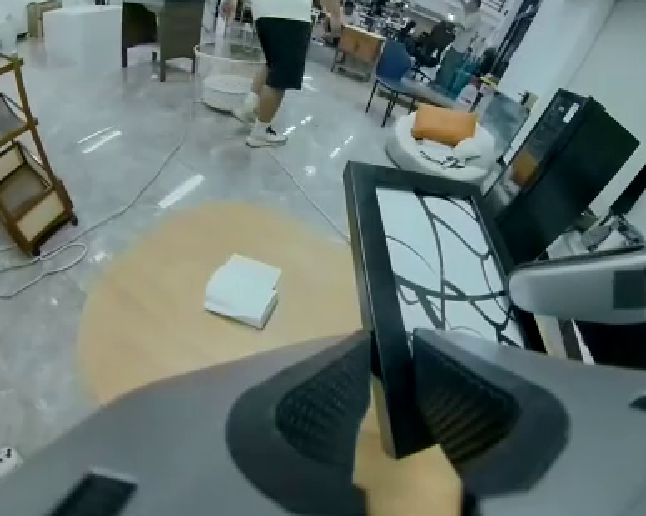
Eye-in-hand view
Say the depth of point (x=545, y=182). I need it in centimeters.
87 centimeters
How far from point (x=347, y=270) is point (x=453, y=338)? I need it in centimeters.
45 centimeters
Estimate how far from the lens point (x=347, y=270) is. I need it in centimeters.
54 centimeters
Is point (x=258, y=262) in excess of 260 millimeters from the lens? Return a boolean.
true
